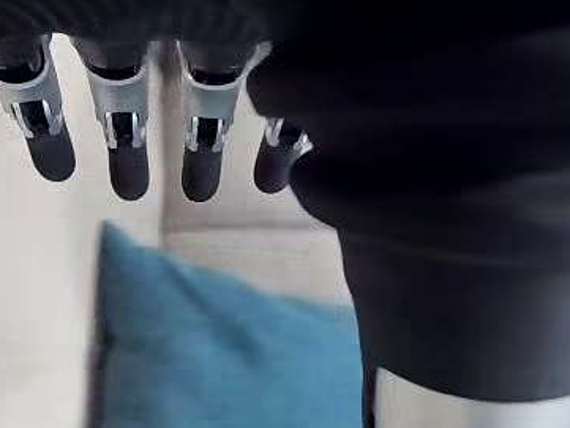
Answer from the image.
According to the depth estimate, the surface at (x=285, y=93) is 6.4 centimeters from the camera.
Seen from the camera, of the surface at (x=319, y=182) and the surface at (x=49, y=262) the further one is the surface at (x=49, y=262).
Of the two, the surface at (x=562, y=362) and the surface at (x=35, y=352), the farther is the surface at (x=35, y=352).
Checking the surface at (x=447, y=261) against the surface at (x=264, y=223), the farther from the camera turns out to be the surface at (x=264, y=223).
